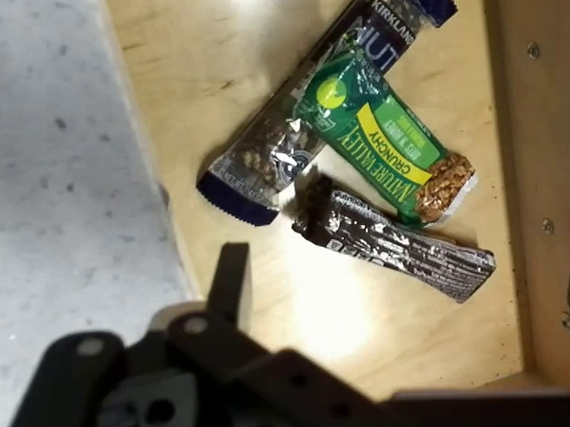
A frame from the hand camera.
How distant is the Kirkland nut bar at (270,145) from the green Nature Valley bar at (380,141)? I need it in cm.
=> About 5.5 cm
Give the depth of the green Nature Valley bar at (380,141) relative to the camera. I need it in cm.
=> About 29.6 cm
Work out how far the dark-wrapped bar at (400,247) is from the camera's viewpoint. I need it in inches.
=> About 12.8 in
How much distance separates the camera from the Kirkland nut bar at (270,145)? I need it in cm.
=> About 30.0 cm
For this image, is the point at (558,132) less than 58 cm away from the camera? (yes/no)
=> Yes
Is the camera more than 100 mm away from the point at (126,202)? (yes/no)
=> Yes
